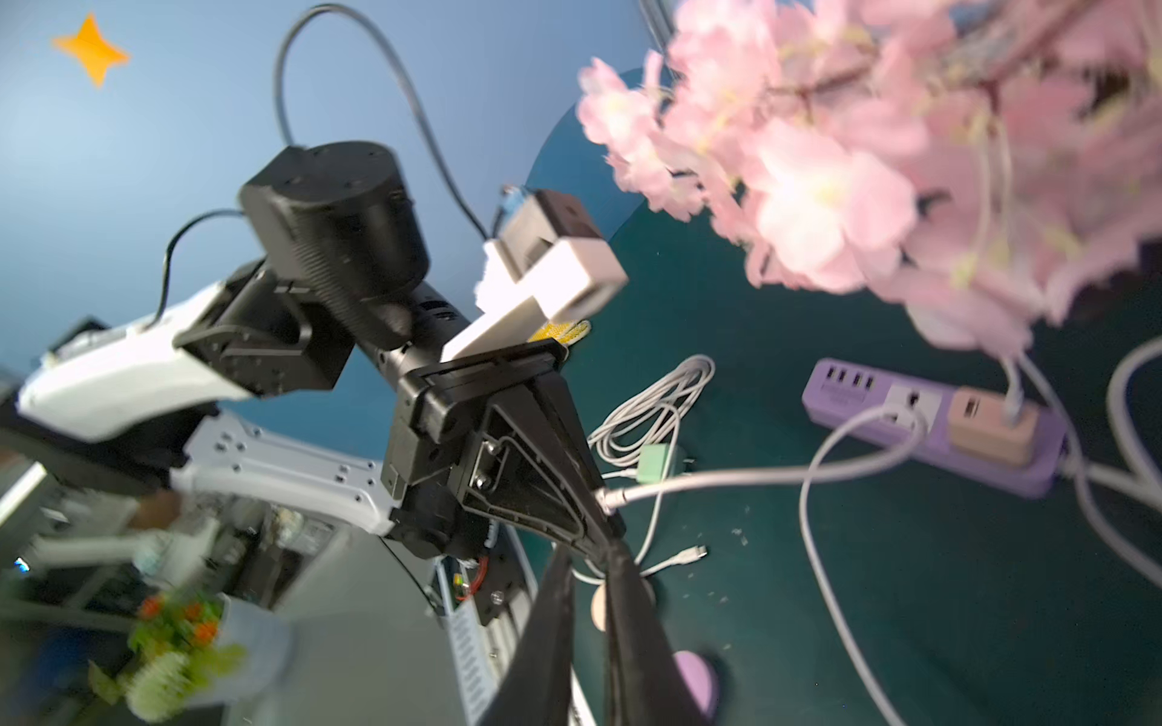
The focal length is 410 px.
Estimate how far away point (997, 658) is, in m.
0.254
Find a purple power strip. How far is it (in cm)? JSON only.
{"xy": [843, 403], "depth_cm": 36.0}
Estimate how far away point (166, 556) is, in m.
1.078
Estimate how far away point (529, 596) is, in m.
0.472
